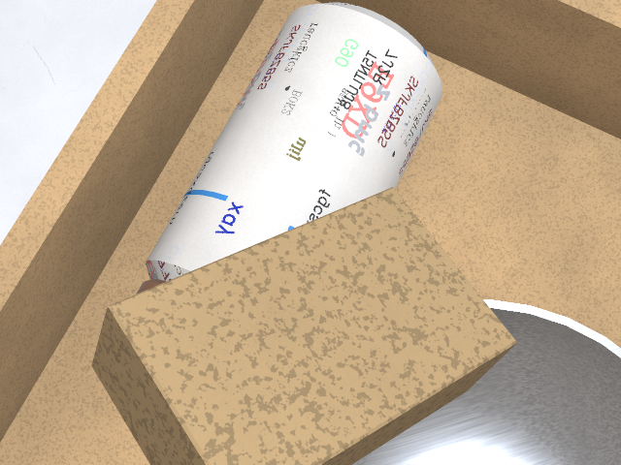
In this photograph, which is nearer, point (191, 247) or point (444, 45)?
point (191, 247)

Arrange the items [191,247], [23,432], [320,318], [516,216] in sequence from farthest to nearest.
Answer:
[516,216] > [23,432] > [191,247] > [320,318]

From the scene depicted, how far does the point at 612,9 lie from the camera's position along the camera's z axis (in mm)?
322

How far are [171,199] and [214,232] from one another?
0.079m

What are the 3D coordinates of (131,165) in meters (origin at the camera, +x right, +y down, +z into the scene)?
(-0.068, -0.026, 0.336)

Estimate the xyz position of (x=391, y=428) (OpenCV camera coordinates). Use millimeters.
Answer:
(23, 56, 253)

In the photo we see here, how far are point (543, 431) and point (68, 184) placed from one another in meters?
0.199

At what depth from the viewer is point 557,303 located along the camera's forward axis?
0.363m

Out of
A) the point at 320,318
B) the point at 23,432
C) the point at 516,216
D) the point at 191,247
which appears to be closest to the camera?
the point at 320,318

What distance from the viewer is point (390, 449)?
1.112ft

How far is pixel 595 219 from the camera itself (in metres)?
0.374

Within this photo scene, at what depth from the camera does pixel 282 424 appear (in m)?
0.228

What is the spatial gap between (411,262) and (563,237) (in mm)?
123

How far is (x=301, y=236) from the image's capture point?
0.265 m

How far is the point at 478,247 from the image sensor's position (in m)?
0.369

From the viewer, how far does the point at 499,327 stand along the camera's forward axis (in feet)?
0.882

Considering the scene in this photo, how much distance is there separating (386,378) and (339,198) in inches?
3.21

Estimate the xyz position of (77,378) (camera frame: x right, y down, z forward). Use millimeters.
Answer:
(-92, 58, 348)

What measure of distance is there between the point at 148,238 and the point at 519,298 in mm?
155

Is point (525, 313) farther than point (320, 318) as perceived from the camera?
Yes

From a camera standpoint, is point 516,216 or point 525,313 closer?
point 525,313

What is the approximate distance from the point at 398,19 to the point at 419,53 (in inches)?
2.51

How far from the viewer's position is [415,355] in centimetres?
25.3
